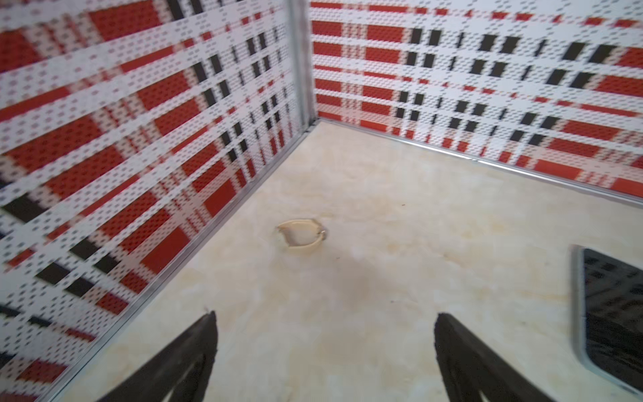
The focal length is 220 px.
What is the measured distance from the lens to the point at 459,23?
0.356 metres

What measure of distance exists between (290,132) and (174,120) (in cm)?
28.9

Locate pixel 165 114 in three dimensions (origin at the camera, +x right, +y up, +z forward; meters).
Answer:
(-0.211, 0.104, 0.296)

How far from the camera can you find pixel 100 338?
27.0 centimetres

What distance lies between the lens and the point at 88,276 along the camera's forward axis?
0.271 m

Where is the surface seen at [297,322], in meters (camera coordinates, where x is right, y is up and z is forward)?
(-0.033, -0.135, 0.265)

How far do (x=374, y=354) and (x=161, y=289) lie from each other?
277 millimetres

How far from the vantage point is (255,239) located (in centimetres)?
33.6

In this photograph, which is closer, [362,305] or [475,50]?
[362,305]

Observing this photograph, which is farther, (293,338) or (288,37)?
(288,37)

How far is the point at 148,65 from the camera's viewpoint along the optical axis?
0.864ft

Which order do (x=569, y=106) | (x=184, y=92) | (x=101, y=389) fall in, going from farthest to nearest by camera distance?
1. (x=569, y=106)
2. (x=184, y=92)
3. (x=101, y=389)

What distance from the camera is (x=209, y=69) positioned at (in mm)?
332

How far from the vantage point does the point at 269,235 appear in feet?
1.116

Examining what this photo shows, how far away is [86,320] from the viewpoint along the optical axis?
0.283 meters

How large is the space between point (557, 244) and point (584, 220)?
75 millimetres

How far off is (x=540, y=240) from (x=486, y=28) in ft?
1.006
